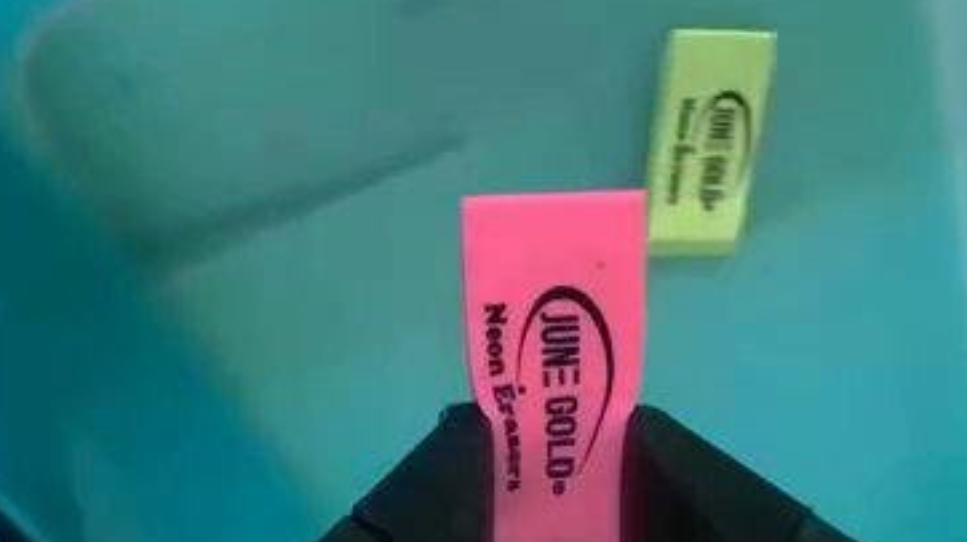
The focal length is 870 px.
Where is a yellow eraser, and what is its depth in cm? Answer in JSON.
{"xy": [719, 62], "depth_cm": 16.6}
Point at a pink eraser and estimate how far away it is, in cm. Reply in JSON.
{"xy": [551, 246], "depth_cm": 9.5}
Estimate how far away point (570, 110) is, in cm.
17.6
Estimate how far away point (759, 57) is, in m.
0.167
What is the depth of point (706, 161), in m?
0.174
